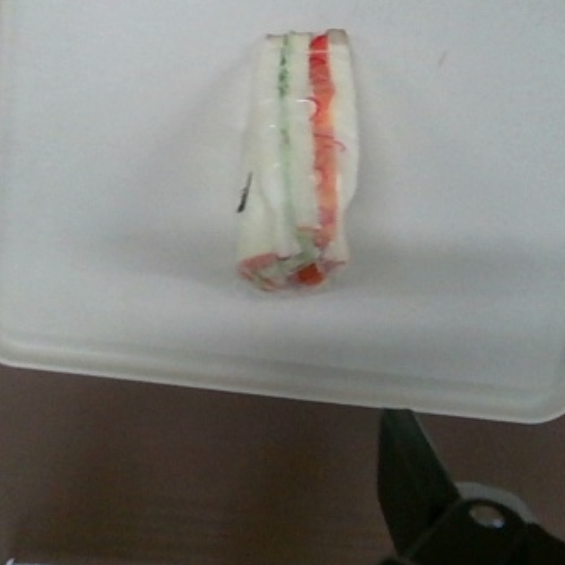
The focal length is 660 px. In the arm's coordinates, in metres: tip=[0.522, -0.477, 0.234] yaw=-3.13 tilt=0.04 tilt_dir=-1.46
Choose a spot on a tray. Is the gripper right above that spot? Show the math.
Tray: at (508, 71)
Where the gripper would land: (218, 245)
Offset right in the picture ≈ 0.166 m
Offset up in the picture ≈ 0.099 m
Picture right, in the arm's axes = (cos(yaw), sin(yaw)) = (cos(-3.13), sin(-3.13)) = (-1.000, -0.012)
Picture up, in the arm's axes = (-sin(yaw), cos(yaw)) = (0.012, -1.000)
Move = offset right × picture right + offset up × picture up = 0.166 × (-1.000, -0.012) + 0.099 × (0.012, -1.000) = (-0.165, -0.101) m
New position = tip + move = (0.522, -0.477) + (-0.165, -0.101) = (0.357, -0.578) m
Distance to move = √((-0.165)² + (-0.101)²) = 0.193 m
Lined up (within 0.02 m)? 0.193 ≥ 0.02, so no
